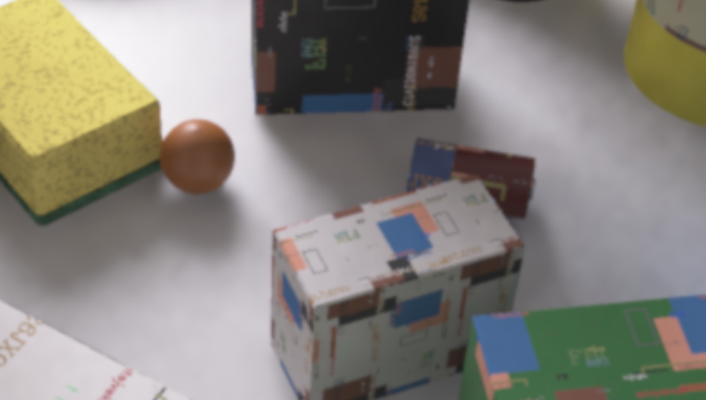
**Question:** Tell me how far it is between the sponge @ [51, 106] and the ball @ [198, 156].
Options: 4.2 centimeters | 9.5 centimeters | 6.3 centimeters
**Answer:** 6.3 centimeters

**Question:** does the ball @ [198, 156] sit closer to the lens than pixel [350, 314] does
Options: Yes | No
**Answer:** No

**Question:** Find the real distance, not the image one, between pixel [388, 239] and pixel [12, 49].
Options: 20.1 centimeters | 70.5 centimeters | 37.6 centimeters
**Answer:** 20.1 centimeters

**Question:** What is the Euclidean distance between pixel [303, 376] and pixel [201, 80]?
Options: 18.9 centimeters | 41.1 centimeters | 8.7 centimeters
**Answer:** 18.9 centimeters

**Question:** Would you say the sponge @ [51, 106] sits under 85 centimeters away from the camera?
Options: No | Yes
**Answer:** Yes

**Question:** How distant is pixel [350, 314] from pixel [443, 217]?
Options: 1.8 centimeters | 3.6 centimeters | 5.1 centimeters | 2.5 centimeters
**Answer:** 5.1 centimeters

